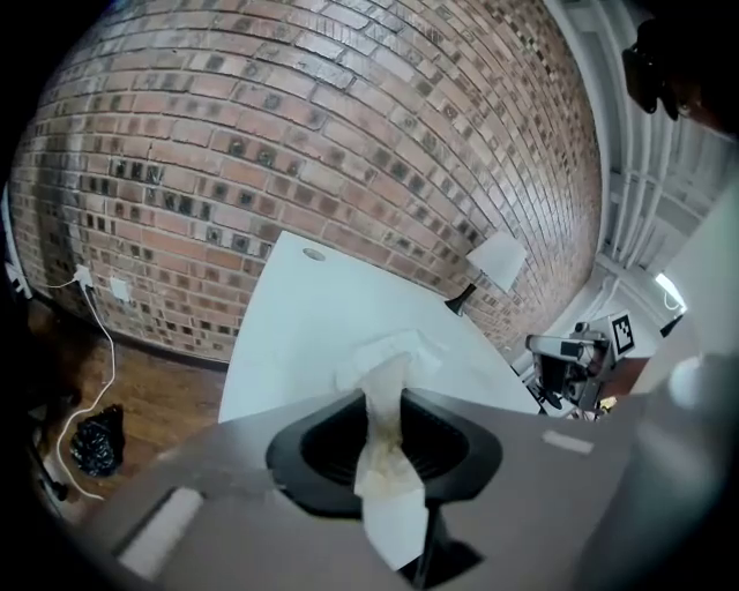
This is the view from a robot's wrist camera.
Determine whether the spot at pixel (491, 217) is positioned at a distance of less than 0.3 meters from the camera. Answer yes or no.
No.
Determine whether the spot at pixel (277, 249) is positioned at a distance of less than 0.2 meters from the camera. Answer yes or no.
No.
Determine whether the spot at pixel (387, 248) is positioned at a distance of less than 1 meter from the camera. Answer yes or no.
Yes.
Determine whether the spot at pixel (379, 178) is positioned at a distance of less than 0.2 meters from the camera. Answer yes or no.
No.
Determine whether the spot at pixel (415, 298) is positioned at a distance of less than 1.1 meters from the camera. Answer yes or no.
Yes.
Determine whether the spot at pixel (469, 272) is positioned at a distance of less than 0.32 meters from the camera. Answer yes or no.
No.
